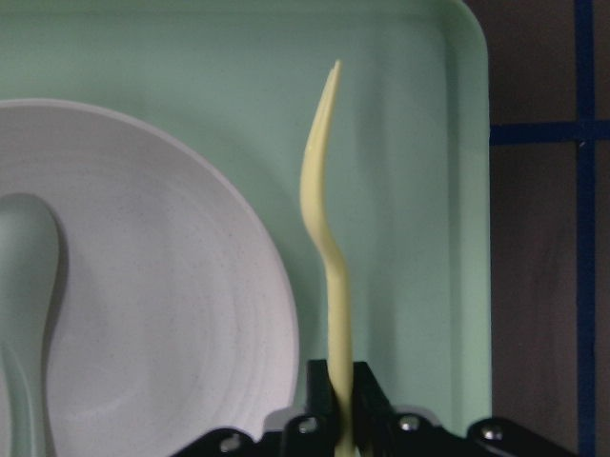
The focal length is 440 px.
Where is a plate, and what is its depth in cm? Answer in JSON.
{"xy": [174, 338], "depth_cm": 19.5}
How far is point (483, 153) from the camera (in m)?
0.200
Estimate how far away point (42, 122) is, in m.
0.169
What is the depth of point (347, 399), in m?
0.142
